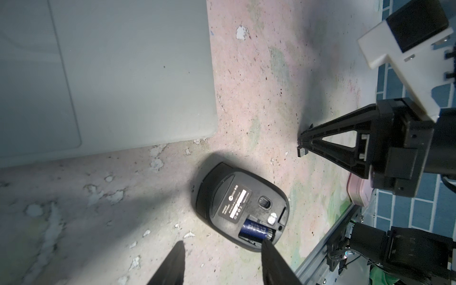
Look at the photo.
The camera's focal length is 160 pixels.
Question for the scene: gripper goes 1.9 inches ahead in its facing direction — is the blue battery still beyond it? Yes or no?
no

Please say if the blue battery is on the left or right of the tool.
right

